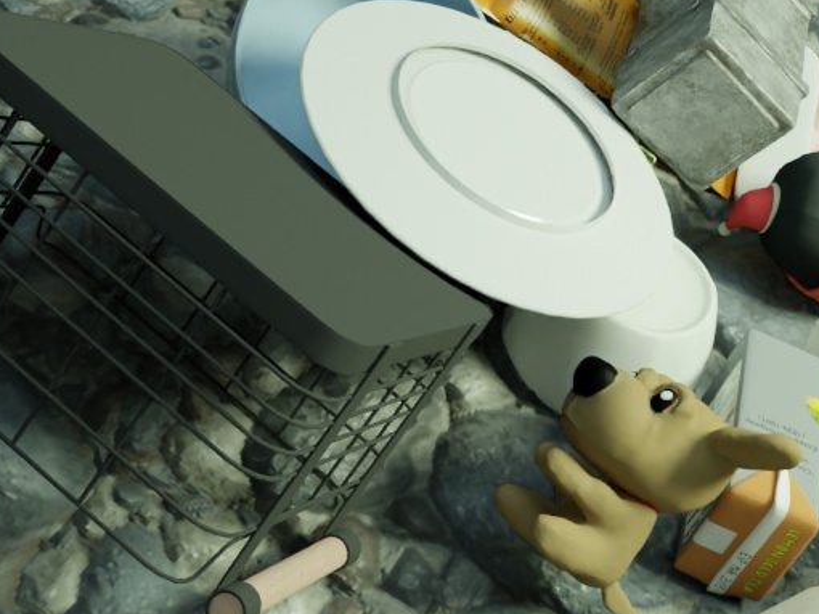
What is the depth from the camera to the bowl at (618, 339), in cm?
78.6
